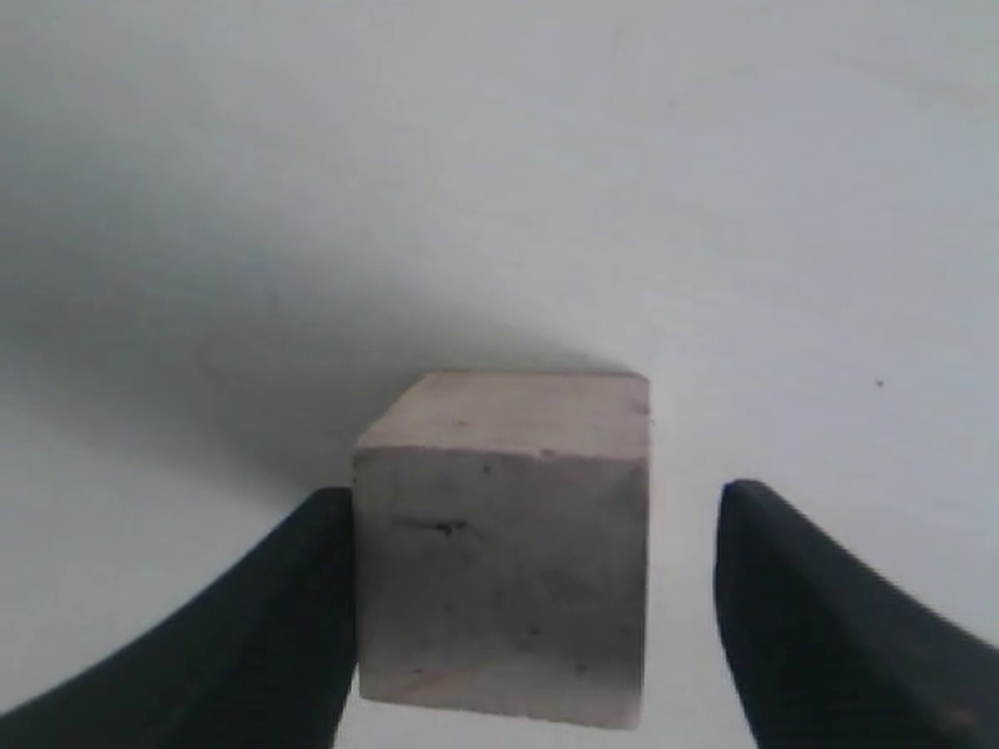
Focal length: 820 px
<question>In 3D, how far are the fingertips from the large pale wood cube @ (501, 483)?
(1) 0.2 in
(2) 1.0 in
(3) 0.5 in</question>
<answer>2</answer>
